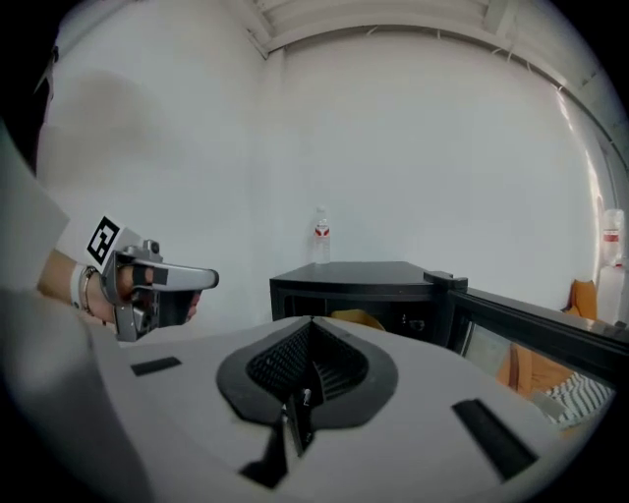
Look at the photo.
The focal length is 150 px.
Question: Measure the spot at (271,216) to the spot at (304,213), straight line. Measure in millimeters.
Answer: Roughly 152 millimetres.

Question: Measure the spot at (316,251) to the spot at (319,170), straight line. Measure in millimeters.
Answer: Roughly 373 millimetres.

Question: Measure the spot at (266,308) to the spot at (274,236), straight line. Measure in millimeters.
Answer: Roughly 349 millimetres.

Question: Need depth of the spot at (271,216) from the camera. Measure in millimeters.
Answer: Looks like 668 millimetres.

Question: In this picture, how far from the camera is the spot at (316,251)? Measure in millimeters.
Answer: It's about 579 millimetres away.

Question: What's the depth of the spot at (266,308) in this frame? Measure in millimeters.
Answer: Looks like 663 millimetres.

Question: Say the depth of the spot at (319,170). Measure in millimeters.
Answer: The depth is 631 millimetres.

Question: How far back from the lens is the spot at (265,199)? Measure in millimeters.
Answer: I'd estimate 682 millimetres.

